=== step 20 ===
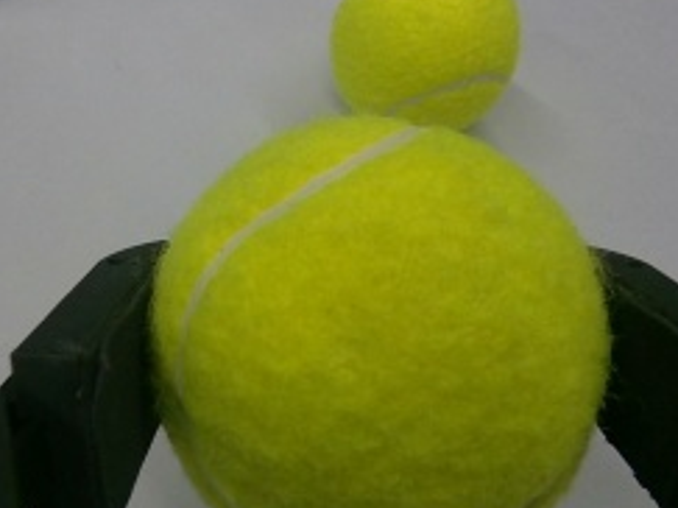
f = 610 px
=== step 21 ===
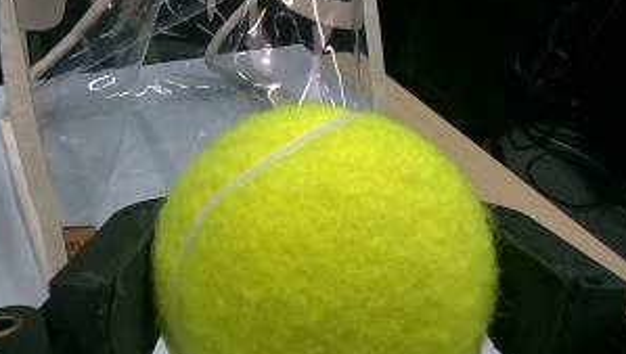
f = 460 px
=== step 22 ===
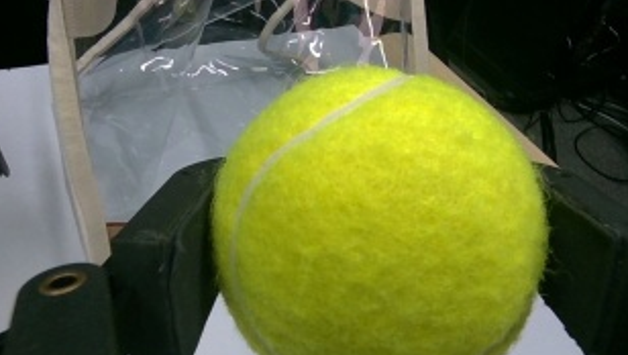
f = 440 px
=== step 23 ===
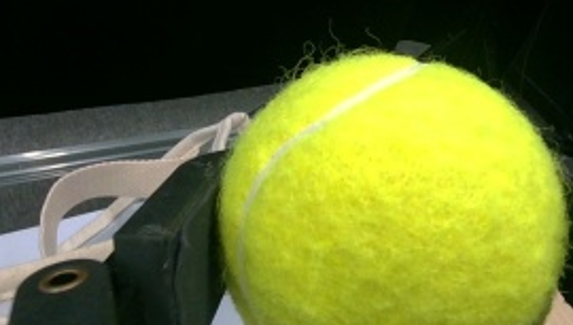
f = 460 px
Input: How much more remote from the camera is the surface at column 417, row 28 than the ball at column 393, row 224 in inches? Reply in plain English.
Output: Something like 50.2 inches.
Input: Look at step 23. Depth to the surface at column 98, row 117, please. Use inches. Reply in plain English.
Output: It's roughly 52.1 inches from the lens.
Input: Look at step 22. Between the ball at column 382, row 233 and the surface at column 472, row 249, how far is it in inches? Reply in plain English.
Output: 0.6 inches
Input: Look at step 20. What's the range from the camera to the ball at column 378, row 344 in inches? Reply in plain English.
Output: Approximately 2.6 inches.
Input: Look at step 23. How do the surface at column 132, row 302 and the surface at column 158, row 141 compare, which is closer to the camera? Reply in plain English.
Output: the surface at column 132, row 302
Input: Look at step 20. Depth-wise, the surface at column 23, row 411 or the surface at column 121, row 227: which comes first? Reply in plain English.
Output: The surface at column 23, row 411, I think.
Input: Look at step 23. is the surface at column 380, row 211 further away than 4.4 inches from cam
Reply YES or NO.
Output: NO
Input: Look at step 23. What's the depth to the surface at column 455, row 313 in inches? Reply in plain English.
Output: 2.6 inches.
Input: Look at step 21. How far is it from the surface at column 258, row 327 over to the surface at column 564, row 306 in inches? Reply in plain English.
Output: Roughly 1.8 inches.
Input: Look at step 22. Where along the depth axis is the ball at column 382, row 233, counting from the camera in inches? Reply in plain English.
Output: Roughly 2.6 inches from the viewpoint.
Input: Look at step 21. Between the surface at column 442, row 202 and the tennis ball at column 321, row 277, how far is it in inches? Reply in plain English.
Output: ~0.9 inches
